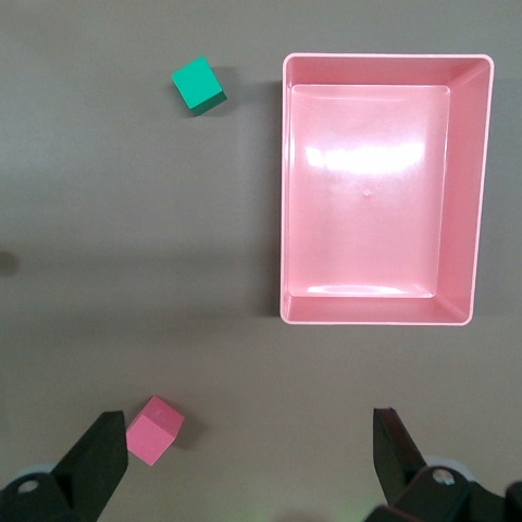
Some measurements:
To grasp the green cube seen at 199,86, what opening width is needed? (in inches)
2.0 in

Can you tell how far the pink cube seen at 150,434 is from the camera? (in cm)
60.5 cm

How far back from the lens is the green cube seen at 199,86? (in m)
0.531 m

